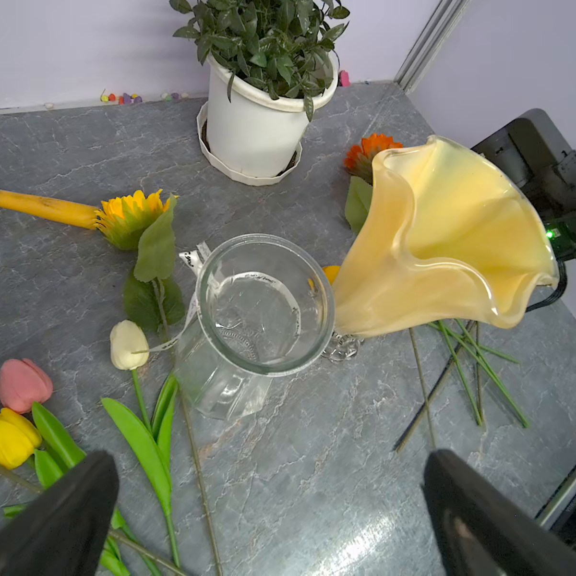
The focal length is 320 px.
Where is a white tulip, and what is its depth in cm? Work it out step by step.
Location: (127, 339)
Edge pixels: (111, 345), (147, 344)
Span in the image = √((147 − 111)² + (345 − 344)²) = 36 px
Real span ≈ 3.3 cm
Distance = focal length × real span / span in the image = 320 × 3.3 / 36 = 29.3 cm
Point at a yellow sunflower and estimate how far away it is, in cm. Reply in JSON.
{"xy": [127, 214], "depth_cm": 33.8}
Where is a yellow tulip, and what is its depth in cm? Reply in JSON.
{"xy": [9, 437], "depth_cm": 26.0}
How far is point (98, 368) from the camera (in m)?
0.327
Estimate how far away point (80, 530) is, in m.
0.080
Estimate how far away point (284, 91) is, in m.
0.361
